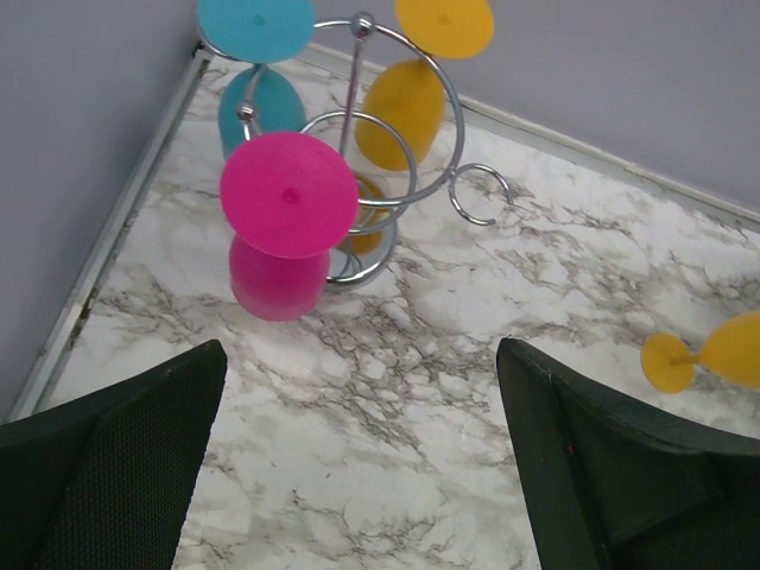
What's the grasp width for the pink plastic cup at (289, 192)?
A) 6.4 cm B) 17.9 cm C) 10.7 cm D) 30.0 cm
A
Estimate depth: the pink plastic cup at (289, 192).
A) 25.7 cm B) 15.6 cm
A
